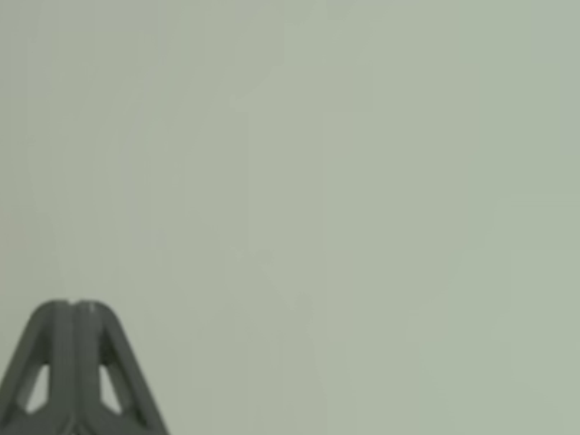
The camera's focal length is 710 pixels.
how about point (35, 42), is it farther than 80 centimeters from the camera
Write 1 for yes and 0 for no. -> 0
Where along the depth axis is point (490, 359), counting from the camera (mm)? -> 766 millimeters
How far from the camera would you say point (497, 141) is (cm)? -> 66.2 centimeters
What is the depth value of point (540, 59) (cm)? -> 63.4 centimeters
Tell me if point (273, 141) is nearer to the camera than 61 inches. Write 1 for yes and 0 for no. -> 1
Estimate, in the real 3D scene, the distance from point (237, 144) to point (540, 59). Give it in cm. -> 23.4 centimeters
